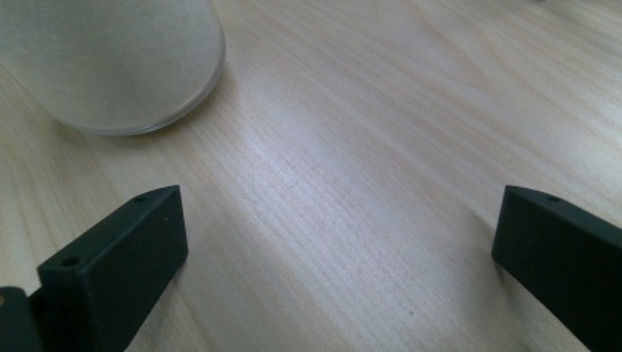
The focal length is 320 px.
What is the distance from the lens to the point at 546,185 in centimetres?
14.0

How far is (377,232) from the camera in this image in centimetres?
12.8

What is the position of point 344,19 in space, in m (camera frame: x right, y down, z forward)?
(0.020, -0.094, 0.192)

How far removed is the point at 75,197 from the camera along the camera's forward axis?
13.5 centimetres

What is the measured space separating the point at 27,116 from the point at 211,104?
90 mm

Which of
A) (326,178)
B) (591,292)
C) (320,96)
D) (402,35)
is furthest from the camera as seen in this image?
(402,35)

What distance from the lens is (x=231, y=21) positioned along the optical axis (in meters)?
0.190

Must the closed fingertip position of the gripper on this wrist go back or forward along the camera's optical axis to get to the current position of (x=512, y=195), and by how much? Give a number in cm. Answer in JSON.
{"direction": "back", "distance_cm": 2.7}

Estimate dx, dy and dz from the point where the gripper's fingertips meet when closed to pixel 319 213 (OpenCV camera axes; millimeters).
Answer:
(-5, 9, 20)

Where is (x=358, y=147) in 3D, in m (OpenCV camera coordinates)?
(0.022, -0.013, 0.148)

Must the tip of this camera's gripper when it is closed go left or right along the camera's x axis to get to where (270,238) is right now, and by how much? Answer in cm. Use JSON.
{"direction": "left", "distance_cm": 2.5}

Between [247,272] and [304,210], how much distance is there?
0.108 feet

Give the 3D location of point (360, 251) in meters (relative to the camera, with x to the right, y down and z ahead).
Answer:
(0.019, 0.030, 0.125)

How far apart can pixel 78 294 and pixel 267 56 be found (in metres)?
0.149

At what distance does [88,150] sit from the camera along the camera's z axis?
14.6 centimetres

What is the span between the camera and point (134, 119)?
0.137m

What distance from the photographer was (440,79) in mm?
169

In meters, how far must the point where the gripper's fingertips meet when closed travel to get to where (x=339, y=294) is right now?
0.037

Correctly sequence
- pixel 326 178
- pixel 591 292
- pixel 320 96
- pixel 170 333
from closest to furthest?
pixel 591 292, pixel 170 333, pixel 326 178, pixel 320 96

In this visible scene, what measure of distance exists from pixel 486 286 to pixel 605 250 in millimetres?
61

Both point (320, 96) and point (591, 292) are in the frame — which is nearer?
point (591, 292)

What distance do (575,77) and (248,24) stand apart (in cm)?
18.5

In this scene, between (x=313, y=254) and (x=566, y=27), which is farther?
(x=566, y=27)

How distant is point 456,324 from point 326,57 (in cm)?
14.1

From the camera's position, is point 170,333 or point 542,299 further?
point 170,333

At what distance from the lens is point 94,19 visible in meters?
0.104

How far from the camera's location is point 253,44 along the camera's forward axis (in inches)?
7.10
